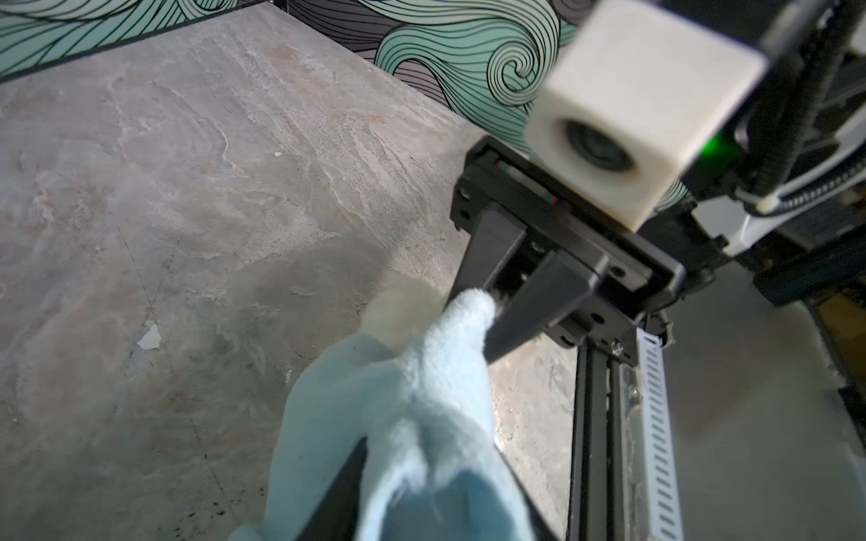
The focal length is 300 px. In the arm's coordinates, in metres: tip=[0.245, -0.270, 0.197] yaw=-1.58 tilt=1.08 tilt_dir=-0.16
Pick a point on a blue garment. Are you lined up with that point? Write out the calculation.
Blue garment: at (440, 386)
Where the gripper would land if it went straight down: (423, 454)
Offset right in the image ≈ -0.001 m
Offset up in the image ≈ 0.014 m
Image right, in the arm's axes = (cos(yaw), sin(yaw)) = (cos(-1.58), sin(-1.58)) = (-0.009, -1.000)
Image up, in the arm's axes = (-sin(yaw), cos(yaw)) = (1.000, -0.009)
Move = offset right × image right + offset up × image up = -0.001 × (-0.009, -1.000) + 0.014 × (1.000, -0.009) = (0.014, 0.001) m
Goal = tip + move = (0.245, -0.270) + (0.014, 0.001) = (0.259, -0.269) m
Distance to move = √(0.014² + 0.001²) = 0.014 m
Lined up (within 0.02 m)? 0.014 < 0.02, so yes
